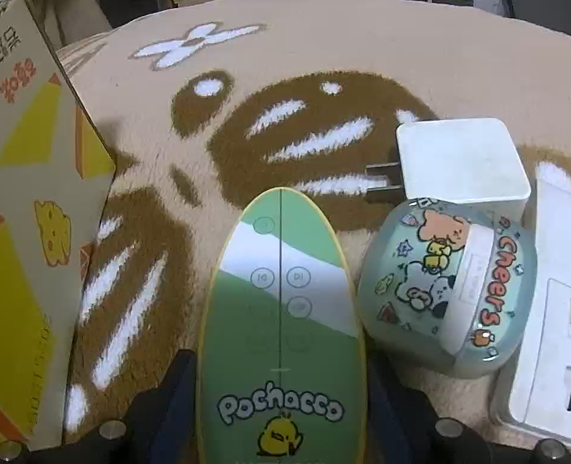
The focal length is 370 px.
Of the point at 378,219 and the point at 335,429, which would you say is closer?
the point at 335,429

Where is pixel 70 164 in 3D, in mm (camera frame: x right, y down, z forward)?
(-92, -31, 137)

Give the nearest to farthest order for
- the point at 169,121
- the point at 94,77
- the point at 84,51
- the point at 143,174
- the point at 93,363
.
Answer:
the point at 93,363 < the point at 143,174 < the point at 169,121 < the point at 94,77 < the point at 84,51

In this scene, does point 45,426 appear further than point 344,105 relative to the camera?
No

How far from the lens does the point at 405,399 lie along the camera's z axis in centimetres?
8.6

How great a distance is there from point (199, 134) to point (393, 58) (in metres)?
0.14

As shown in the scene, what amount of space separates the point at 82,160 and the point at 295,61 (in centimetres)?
14.5

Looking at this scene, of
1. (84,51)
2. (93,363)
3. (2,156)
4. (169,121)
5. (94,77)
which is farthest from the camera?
(84,51)

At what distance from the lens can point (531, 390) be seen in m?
0.09

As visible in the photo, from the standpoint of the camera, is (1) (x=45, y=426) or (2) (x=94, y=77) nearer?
(1) (x=45, y=426)

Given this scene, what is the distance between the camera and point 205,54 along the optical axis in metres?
0.25

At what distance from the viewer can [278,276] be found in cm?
12.5

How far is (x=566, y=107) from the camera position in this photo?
18.1cm

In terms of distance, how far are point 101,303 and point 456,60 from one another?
0.26m

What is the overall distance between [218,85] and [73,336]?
6.41 inches

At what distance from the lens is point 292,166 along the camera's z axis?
0.548ft

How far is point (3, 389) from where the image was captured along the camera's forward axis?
82mm

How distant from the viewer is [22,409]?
88mm

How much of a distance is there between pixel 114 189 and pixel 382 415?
0.16m

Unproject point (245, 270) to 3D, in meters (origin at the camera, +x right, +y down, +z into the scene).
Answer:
(-0.014, 0.013, 0.127)

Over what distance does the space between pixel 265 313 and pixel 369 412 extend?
4.6 centimetres

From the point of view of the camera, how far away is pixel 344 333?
0.372 feet

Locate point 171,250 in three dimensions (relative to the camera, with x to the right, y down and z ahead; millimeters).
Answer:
(-47, 7, 149)
